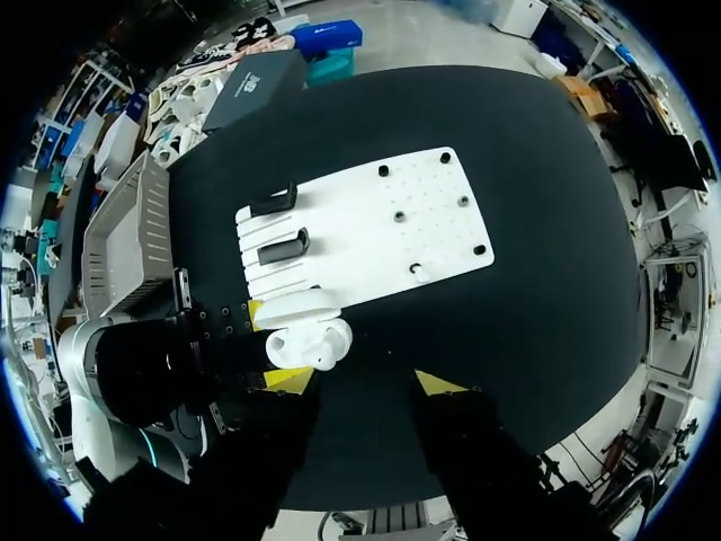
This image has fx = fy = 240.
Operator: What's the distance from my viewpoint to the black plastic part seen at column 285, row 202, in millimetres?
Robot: Approximately 254 mm.
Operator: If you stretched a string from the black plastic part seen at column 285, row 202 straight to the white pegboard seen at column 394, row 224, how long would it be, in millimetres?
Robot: Approximately 129 mm.
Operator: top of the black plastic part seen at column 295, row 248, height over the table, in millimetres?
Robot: Approximately 42 mm.
